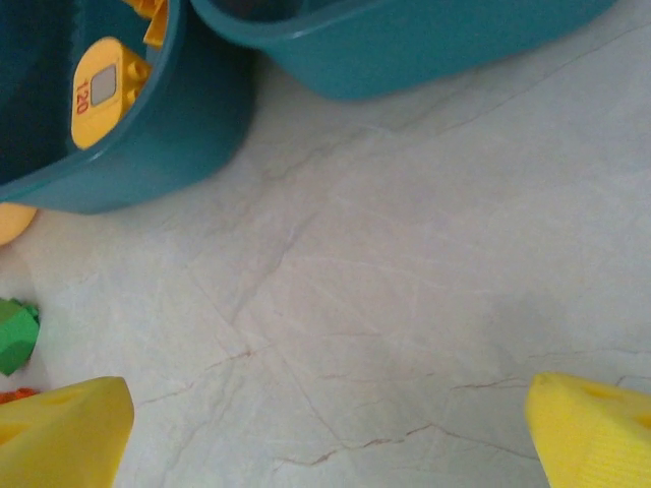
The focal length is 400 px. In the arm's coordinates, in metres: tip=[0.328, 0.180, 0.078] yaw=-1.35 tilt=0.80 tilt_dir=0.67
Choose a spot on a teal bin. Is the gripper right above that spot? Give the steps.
Teal bin: pixel (349, 48)
Where the gripper would land: (398, 374)
Gap right in the image ≈ 0.004 m
Gap up in the image ≈ 0.105 m
Image right, in the arm's axes = (cos(yaw), sin(yaw)) = (cos(-1.35), sin(-1.35)) = (0.219, -0.976)
Image up, in the arm's axes = (-sin(yaw), cos(yaw)) = (0.976, 0.219)
Move = gap right · image right + gap up · image up = 0.004 · (0.219, -0.976) + 0.105 · (0.976, 0.219) = (0.103, 0.019) m
New position = tip + move = (0.328, 0.180) + (0.103, 0.019) = (0.431, 0.199) m
Length of the move = √(0.103² + 0.019²) = 0.105 m
Lined up (within 0.02 m)? 0.105 ≥ 0.02, so no
